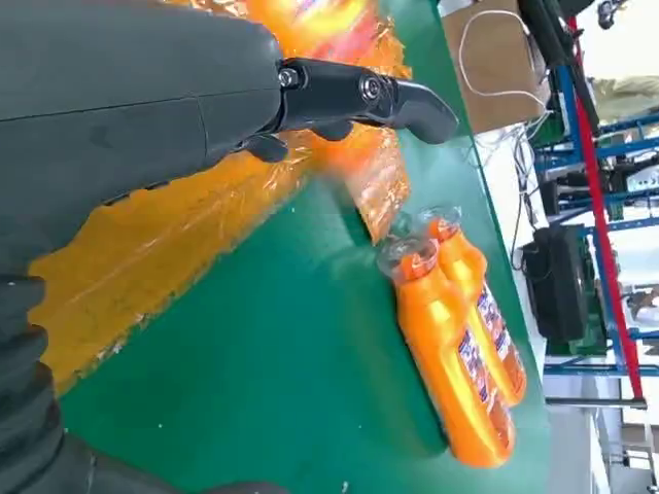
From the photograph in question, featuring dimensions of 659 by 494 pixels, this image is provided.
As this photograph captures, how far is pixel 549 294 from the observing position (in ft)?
3.321

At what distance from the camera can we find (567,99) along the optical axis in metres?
2.282

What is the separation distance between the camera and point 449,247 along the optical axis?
1.643ft

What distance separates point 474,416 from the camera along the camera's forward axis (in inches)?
18.66

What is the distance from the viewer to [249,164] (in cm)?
32.6

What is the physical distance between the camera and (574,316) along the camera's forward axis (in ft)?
3.325

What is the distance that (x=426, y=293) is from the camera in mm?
438

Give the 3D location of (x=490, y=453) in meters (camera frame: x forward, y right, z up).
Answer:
(0.489, 0.183, -0.234)

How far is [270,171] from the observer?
0.342 m

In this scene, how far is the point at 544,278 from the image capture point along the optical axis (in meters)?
1.007
